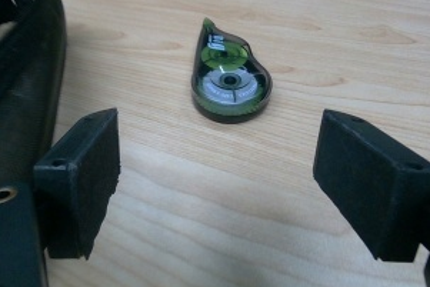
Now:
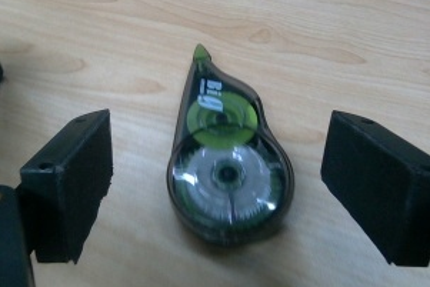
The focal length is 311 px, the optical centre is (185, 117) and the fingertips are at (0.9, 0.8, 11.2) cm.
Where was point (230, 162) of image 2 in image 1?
[231, 74]
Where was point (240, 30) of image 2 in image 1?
[234, 13]
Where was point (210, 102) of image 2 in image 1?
[216, 46]
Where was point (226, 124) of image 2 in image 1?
[227, 56]
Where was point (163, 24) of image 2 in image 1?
[178, 10]
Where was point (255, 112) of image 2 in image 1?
[245, 51]
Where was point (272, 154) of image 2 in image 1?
[257, 70]
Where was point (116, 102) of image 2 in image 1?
[149, 54]
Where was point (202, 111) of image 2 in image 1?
[211, 50]
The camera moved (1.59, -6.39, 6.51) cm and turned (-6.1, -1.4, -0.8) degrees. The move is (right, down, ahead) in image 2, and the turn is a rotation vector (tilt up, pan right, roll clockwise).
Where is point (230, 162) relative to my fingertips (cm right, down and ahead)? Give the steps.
Same point in image 1: (231, 74)
Lens distortion: small
Corrected for the turn = (231, 74) rotated by (6.1, 1.4, 0.8) degrees = (241, 40)
Disparity in y = 40 - 162 = -122 px
Pixels from centre = 40 - 117 = -77 px
Depth = (focal length · move down - pixels from centre · move ahead) / disparity = (311 · (-6.39) - (-77) · 6.51) / (-122) = (-1987.29 - (-501.27)) / (-122) = -1486.02 / (-122) = 12.2 cm
Right of the camera = (x - centre x) · depth / focal length = (230 - 185) · 12.2 / 311 = 1.8 cm
Down from the camera = (y - centre y) · depth / focal length = (162 - 117) · 12.2 / 311 = 1.8 cm
From the fingertips = (right, down, depth) - fingertips = (1.8, 1.8, 12.2) - (0.9, 0.8, 11.2) = (0.9, 1.0, 1.0) cm
Between the fingers? maybe
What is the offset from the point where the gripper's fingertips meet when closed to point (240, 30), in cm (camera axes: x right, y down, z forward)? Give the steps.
Same point in image 1: (234, 13)
Lens distortion: small
Corrected for the turn = (234, 13) rotated by (6.1, 1.4, 0.8) degrees = (246, -25)
Disparity in y = -25 - 30 = -55 px
Pixels from centre = -25 - 117 = -142 px
Depth = (focal length · move down - pixels from centre · move ahead) / disparity = (311 · (-6.39) - (-142) · 6.51) / (-55) = (-1987.29 - (-924.42)) / (-55) = -1062.87 / (-55) = 19.3 cm
Right of the camera = (x - centre x) · depth / focal length = (240 - 185) · 19.3 / 311 = 3.4 cm
Down from the camera = (y - centre y) · depth / focal length = (30 - 117) · 19.3 / 311 = -5.4 cm
From the fingertips = (right, down, depth) - fingertips = (3.4, -5.4, 19.3) - (0.9, 0.8, 11.2) = (2.5, -6.2, 8.1) cm
Between the fingers? no
